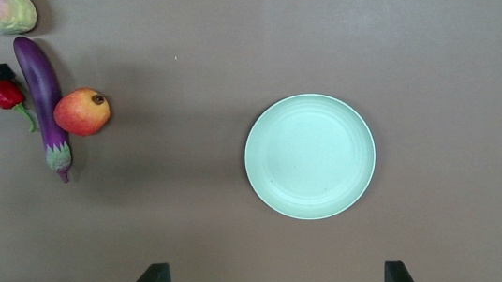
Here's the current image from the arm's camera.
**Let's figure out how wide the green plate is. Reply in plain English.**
22.4cm or so.

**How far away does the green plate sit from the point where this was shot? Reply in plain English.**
64.0cm.

